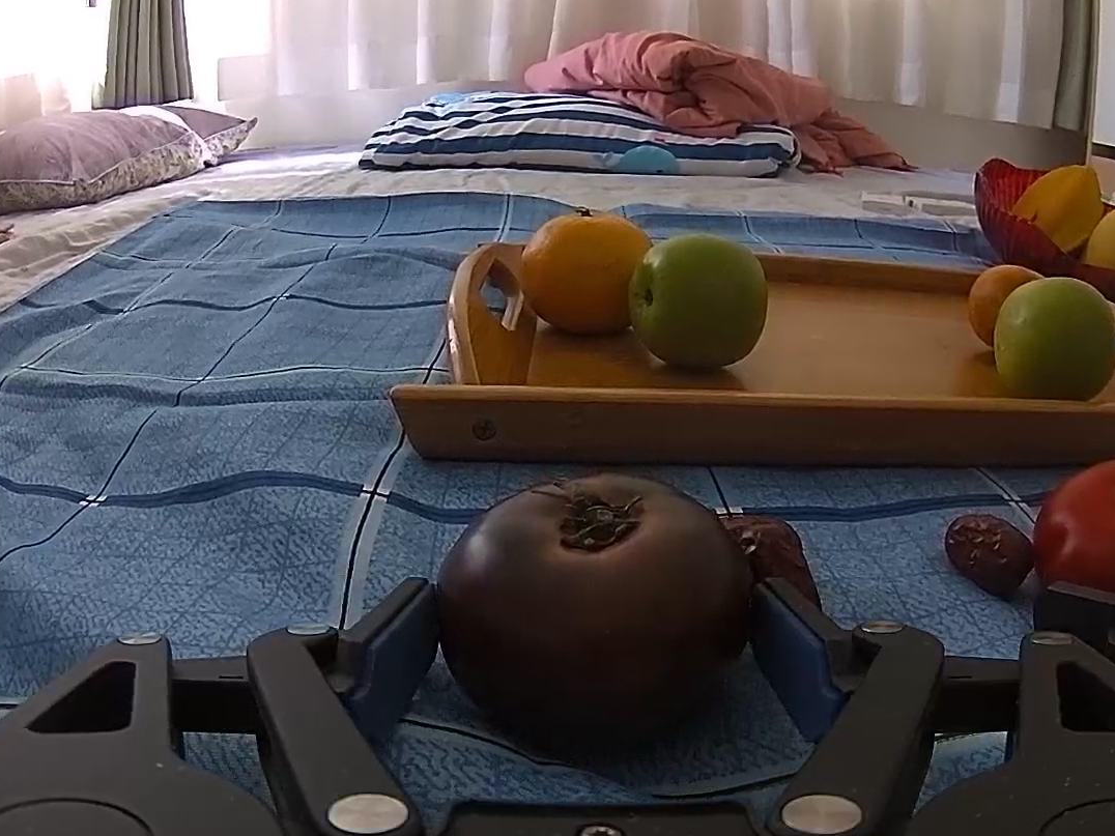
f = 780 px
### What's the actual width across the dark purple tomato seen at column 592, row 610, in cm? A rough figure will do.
6

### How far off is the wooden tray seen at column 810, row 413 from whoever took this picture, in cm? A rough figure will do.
26

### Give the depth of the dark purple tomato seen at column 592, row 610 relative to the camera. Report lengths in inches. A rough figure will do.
5

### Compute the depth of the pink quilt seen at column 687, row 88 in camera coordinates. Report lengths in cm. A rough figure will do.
117

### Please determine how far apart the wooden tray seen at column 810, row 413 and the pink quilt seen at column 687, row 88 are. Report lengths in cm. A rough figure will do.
105

